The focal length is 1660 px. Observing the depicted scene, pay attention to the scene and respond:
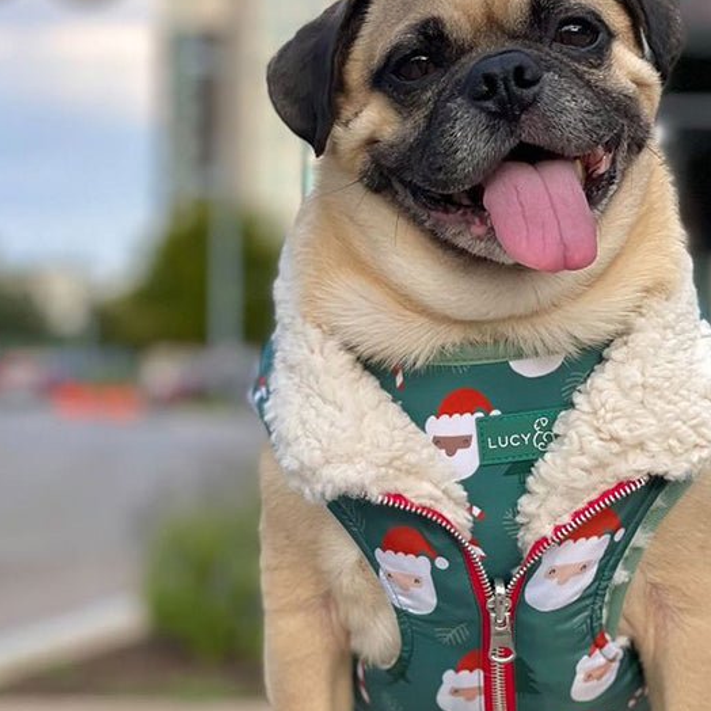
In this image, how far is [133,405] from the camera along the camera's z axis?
56.1 m

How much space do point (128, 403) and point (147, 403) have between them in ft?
7.93

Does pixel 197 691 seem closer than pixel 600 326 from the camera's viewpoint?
No

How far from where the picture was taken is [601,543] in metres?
2.94

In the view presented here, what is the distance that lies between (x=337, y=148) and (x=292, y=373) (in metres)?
0.46

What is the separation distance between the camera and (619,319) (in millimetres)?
3049

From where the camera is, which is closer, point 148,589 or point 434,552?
point 434,552

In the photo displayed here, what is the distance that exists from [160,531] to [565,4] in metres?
6.04

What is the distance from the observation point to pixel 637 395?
2960mm

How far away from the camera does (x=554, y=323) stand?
305cm

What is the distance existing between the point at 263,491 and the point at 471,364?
19.2 inches

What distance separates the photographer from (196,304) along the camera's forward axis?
78.9m

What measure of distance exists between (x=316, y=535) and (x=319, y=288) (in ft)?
1.55

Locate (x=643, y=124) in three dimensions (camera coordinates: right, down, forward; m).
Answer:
(0.53, -0.43, 3.09)

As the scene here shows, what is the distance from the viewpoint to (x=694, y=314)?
3072 mm

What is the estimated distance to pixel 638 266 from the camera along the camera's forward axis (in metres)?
3.08

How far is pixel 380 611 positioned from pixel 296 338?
1.75 feet

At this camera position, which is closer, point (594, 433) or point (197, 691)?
point (594, 433)

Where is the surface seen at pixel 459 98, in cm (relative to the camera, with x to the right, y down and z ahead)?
(19, -47, 302)

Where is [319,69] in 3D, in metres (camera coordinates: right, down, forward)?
(-0.07, -0.54, 3.13)

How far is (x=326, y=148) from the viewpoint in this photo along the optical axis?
10.6 ft
